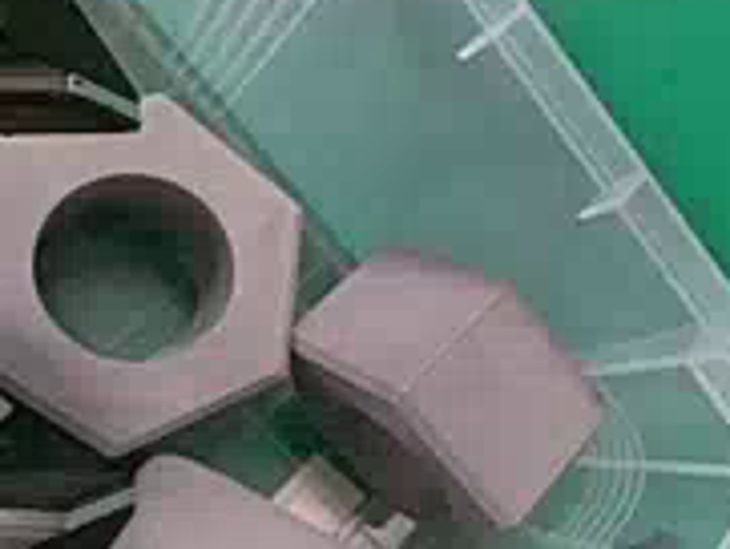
The spot at pixel [151, 26] and the spot at pixel [272, 268]: which of them is farther from the lens?
=> The spot at pixel [151, 26]
Looking at this photo, what's the depth of the spot at pixel [46, 268] (inches)?
=> 11 in
need distance the spot at pixel [272, 268] to the spot at pixel [365, 207]
Use inches.
=> 2 in
At what distance from the camera does the spot at pixel [82, 46] appear (inches)?
=> 6 in
